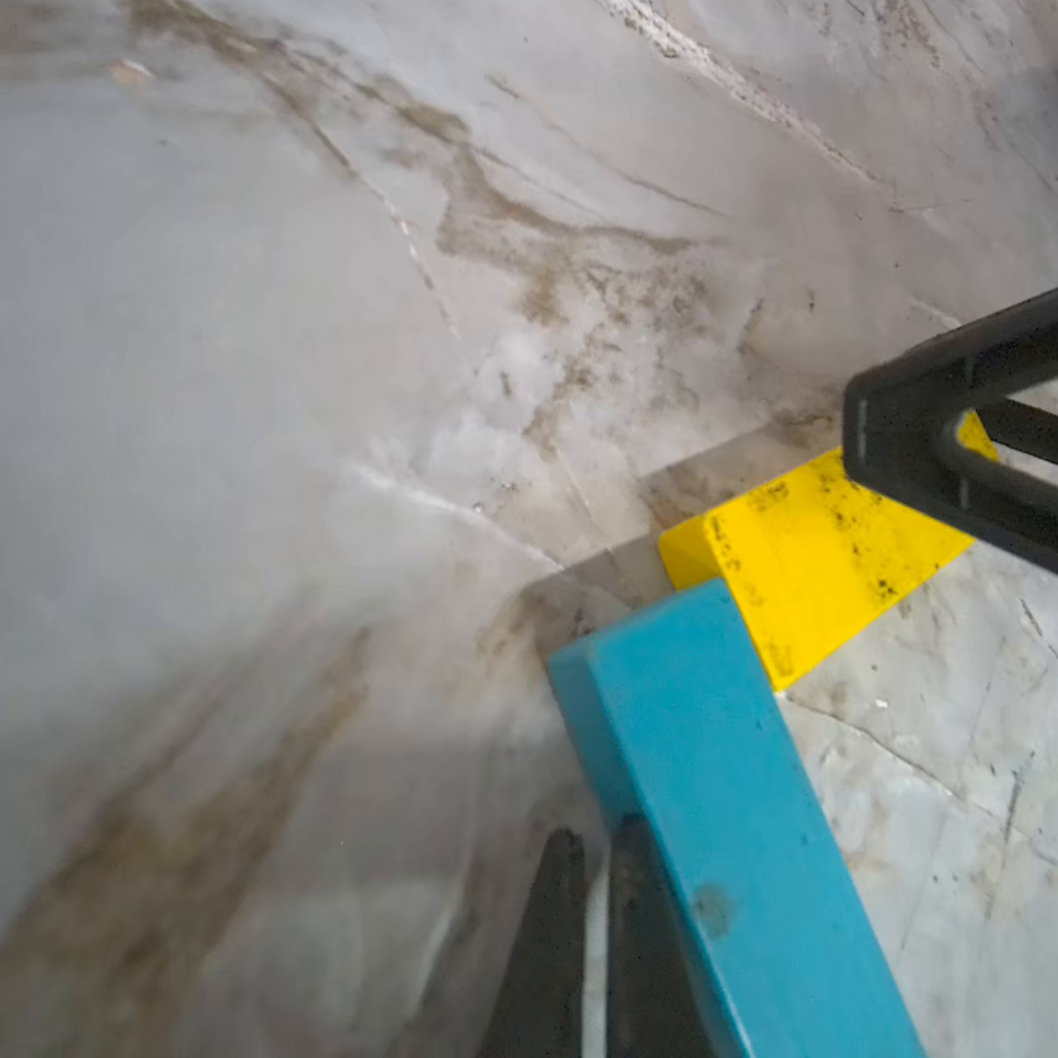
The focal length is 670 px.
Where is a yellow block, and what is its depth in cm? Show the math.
Location: (819, 552)
Endpoints: (764, 485), (869, 622)
Size in the image = √((869 - 764)² + (622 - 485)²) = 173 px
Actual size ≈ 2.9 cm
Depth = focal length × actual size / size in the image = 670 × 2.9 / 173 = 11.2 cm
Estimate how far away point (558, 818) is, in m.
0.098
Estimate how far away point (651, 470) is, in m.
0.123
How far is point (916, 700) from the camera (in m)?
0.138
